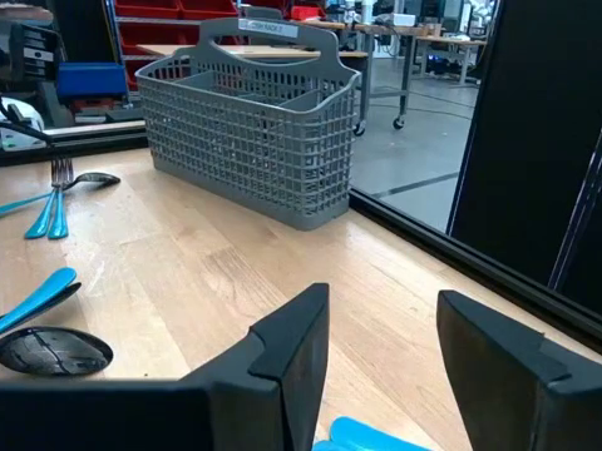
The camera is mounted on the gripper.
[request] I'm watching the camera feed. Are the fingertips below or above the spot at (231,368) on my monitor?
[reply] above
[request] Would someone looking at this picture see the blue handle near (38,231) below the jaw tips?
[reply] no
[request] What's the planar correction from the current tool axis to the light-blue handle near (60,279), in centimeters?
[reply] 23.2 cm left, 9.2 cm down
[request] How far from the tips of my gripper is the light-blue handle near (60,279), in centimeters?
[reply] 30.7 cm
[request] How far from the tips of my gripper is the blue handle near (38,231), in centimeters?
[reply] 44.5 cm
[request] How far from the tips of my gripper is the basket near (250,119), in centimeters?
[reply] 36.4 cm
